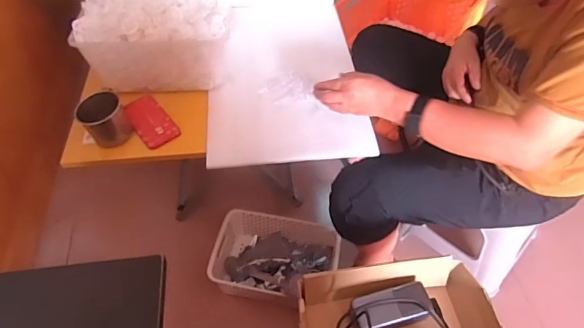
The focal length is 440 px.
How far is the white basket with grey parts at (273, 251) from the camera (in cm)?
112.7
